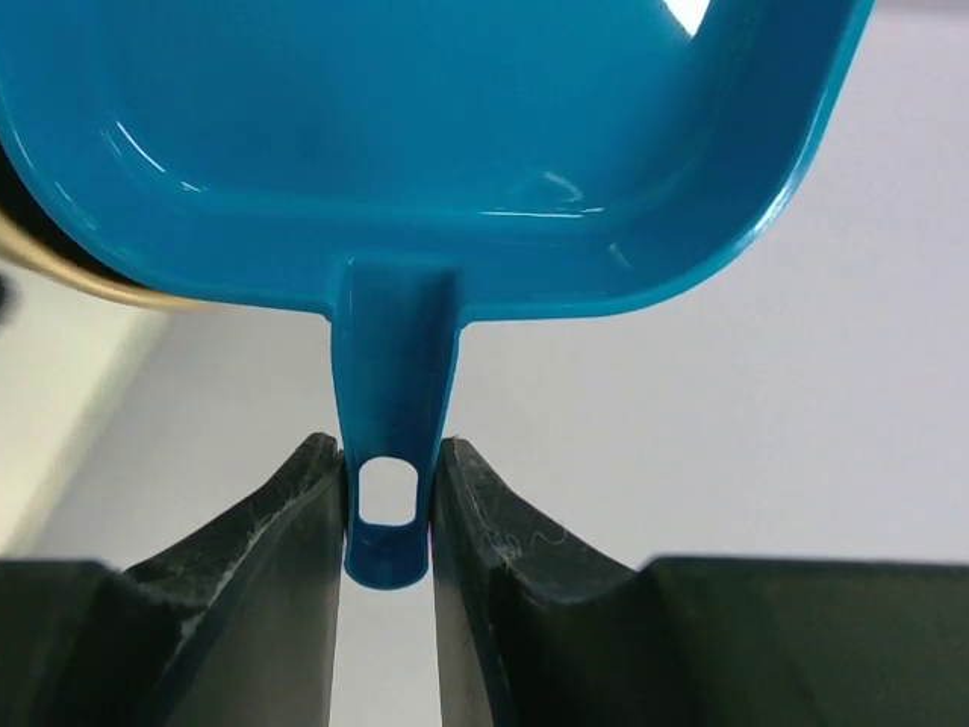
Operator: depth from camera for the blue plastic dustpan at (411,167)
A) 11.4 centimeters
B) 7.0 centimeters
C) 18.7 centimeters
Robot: A)
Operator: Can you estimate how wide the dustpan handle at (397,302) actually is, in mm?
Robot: 17 millimeters
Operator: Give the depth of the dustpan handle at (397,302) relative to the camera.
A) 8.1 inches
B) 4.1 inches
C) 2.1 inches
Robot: B)
